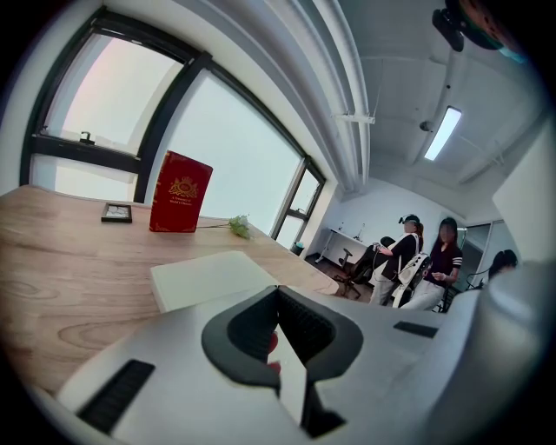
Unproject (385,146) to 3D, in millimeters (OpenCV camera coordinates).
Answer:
(2475, -1751, 2241)

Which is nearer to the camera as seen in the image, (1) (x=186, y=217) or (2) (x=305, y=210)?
(1) (x=186, y=217)

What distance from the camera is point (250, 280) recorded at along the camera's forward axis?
28.0 centimetres

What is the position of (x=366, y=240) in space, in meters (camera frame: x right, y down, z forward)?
(2.035, 0.396, 2.649)

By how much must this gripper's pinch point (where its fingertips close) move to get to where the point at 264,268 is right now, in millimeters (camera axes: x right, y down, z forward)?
(-54, 114, 360)

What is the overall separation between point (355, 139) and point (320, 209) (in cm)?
144.3

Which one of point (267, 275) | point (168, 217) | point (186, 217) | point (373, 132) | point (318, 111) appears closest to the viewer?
point (267, 275)

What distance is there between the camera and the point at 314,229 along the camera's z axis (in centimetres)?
258.1

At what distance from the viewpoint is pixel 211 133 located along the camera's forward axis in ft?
2.769

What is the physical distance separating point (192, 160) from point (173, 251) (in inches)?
11.83

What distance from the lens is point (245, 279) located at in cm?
27.5

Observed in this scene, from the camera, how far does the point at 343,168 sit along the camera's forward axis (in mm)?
2111

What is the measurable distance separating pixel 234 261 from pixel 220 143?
1.032 meters

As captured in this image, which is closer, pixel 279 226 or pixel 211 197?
pixel 211 197

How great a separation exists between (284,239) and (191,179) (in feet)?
6.858

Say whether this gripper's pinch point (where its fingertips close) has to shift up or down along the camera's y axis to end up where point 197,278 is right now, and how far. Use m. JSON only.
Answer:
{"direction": "down", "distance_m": 0.051}

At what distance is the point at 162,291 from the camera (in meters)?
0.150

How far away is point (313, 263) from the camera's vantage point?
2748mm

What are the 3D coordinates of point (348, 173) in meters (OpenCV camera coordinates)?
(1.345, -0.930, 2.195)

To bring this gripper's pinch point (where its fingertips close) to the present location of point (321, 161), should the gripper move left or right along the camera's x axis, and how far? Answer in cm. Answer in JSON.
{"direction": "right", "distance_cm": 64.8}

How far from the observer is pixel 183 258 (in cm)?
32.2

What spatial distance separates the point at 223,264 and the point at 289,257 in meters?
0.430

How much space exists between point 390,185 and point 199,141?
141.99 inches

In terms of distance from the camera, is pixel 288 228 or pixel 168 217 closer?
pixel 168 217

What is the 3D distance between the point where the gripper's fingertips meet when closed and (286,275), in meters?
0.393

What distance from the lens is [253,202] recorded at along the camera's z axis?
150.8 centimetres

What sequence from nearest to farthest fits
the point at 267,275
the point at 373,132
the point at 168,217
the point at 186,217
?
the point at 267,275 → the point at 168,217 → the point at 186,217 → the point at 373,132
